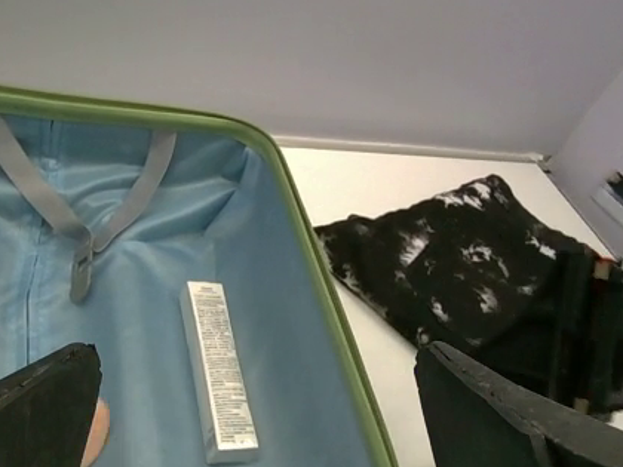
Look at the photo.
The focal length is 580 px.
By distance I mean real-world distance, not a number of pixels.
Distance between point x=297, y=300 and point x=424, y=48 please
46.6 centimeters
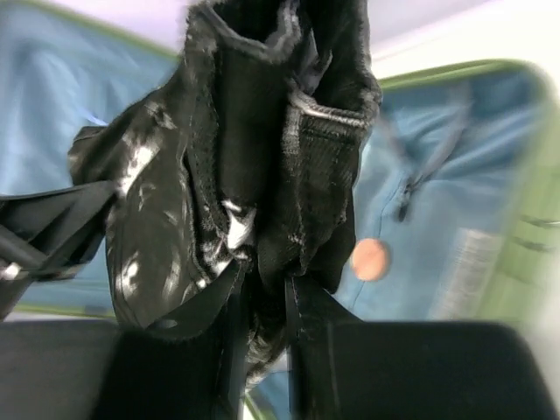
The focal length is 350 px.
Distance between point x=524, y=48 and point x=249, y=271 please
40.5 centimeters
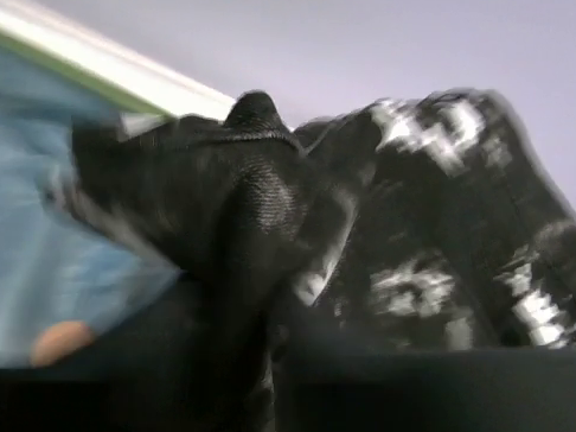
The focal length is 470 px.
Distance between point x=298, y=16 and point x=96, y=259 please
32.3 centimeters
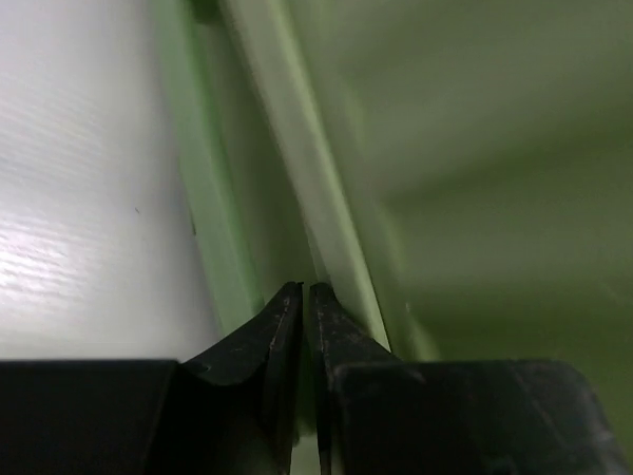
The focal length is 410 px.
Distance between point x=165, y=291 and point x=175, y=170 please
6.8 centimeters
